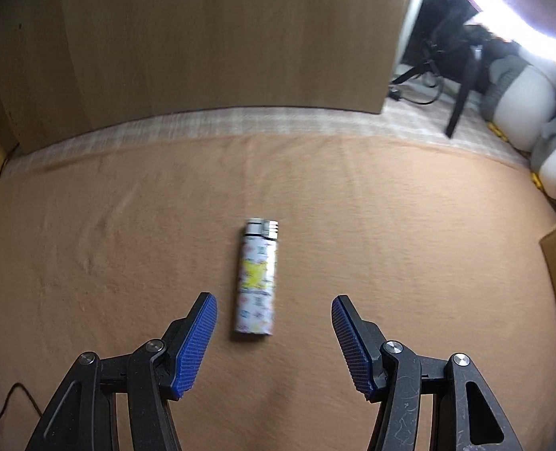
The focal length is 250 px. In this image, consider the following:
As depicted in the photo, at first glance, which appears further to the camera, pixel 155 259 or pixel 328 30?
pixel 328 30

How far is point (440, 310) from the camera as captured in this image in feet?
0.526

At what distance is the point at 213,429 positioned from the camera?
115 mm

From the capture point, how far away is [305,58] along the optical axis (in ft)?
0.713

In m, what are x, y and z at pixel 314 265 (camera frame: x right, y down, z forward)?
(0.026, 0.029, 0.174)

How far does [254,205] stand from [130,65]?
21.4 centimetres

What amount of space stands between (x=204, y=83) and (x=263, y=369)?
27.4cm

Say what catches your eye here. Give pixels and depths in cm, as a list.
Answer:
- tan blanket [392, 240]: 18.7 cm
- white patterned lighter [256, 280]: 15.6 cm

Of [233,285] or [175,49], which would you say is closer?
[233,285]

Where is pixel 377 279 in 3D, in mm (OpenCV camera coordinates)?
(75, 40, 171)

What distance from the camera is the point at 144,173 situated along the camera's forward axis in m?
0.205

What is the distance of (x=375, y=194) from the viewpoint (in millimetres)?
208

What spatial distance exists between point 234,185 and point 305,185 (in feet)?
0.198

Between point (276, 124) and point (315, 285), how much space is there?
0.568 feet

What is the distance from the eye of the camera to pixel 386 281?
0.561 ft

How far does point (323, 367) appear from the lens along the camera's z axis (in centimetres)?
14.0

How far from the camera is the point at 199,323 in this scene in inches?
3.59

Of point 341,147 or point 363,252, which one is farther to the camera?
point 341,147
